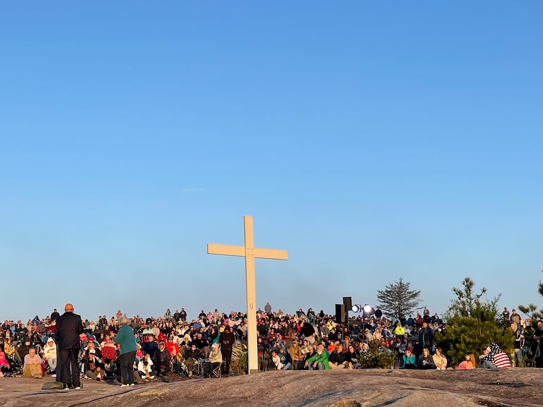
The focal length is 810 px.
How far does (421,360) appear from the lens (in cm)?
2602

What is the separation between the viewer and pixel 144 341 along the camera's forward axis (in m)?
27.8

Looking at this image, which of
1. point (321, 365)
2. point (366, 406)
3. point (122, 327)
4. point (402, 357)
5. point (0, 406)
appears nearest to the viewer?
point (366, 406)

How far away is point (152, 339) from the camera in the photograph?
28.4 m

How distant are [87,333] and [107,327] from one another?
7.14 ft

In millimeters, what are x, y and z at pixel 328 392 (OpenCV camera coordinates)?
(812, 2737, 11818)

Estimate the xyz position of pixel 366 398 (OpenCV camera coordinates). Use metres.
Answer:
(1.24, 2.56, 10.74)

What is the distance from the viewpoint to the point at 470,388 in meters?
12.5

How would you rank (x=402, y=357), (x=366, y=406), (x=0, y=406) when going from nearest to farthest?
(x=366, y=406), (x=0, y=406), (x=402, y=357)

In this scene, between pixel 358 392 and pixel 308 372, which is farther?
pixel 308 372

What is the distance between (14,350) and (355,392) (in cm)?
1902

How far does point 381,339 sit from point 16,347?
43.2 feet

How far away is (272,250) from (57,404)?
658 cm

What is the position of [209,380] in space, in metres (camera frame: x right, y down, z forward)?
(-1.12, 3.18, 14.59)

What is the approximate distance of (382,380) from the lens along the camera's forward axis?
518 inches

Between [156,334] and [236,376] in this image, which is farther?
[156,334]

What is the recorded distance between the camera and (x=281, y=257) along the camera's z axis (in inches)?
757

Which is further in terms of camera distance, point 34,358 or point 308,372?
point 34,358

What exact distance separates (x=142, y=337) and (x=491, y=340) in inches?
479

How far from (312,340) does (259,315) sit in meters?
11.9

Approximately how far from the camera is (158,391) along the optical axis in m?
13.9

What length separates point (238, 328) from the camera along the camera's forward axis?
32300mm

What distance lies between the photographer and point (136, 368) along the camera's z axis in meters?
23.6
